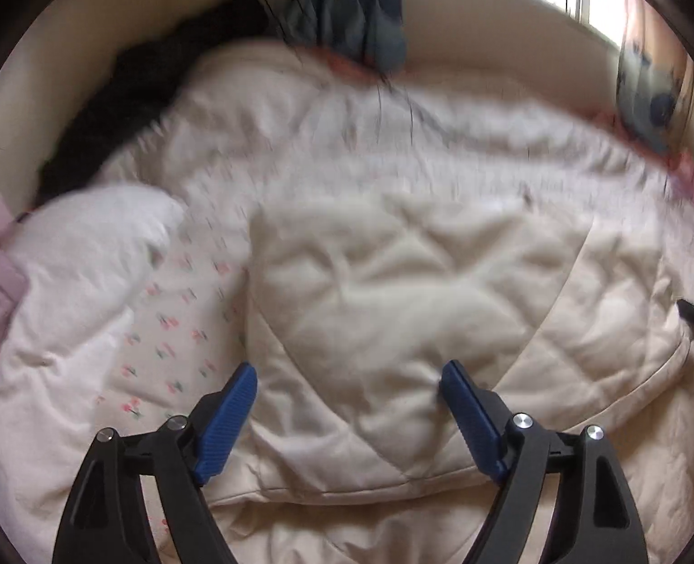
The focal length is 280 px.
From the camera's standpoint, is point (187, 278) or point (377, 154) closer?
point (187, 278)

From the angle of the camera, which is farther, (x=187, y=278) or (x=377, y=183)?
(x=377, y=183)

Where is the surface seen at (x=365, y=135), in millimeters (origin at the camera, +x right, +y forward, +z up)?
(29, 394, 227)

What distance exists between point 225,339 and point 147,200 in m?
0.211

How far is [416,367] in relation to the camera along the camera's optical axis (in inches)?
4.52

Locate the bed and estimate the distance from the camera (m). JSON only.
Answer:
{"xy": [176, 317], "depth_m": 0.197}

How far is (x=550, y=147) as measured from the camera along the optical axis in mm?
400

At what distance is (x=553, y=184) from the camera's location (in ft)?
1.152

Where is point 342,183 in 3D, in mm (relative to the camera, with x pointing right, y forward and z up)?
(-6, 332, 122)

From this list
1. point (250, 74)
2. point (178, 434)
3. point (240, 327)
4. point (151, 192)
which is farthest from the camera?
point (250, 74)

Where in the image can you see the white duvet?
(77, 272)

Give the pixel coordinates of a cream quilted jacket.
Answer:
[393,307]

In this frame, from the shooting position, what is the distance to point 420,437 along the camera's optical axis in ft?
0.334

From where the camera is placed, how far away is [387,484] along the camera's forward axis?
0.310ft

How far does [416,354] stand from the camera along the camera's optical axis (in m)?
0.117

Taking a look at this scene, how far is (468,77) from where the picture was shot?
0.549 metres

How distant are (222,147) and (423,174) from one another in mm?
285

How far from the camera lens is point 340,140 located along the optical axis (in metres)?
0.390

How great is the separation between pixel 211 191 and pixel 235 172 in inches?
1.96

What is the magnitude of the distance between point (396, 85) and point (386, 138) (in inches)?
10.42
